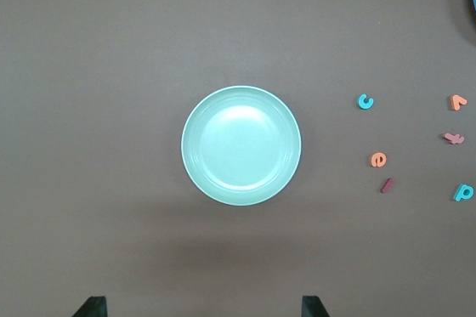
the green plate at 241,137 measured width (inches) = 7.7
